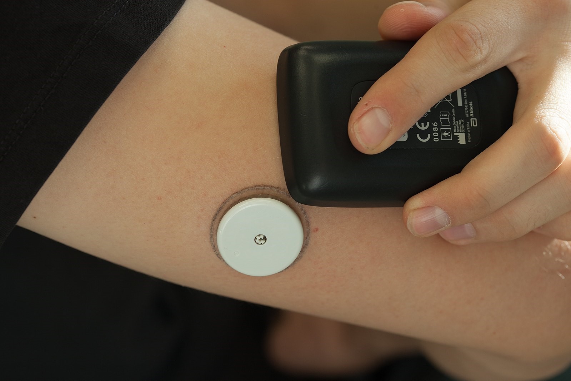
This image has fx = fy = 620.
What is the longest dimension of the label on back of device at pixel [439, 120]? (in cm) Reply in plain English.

around 5 centimetres

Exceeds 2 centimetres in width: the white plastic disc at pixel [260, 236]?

Yes.

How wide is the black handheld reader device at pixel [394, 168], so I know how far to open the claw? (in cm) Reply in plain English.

Something like 6 centimetres.

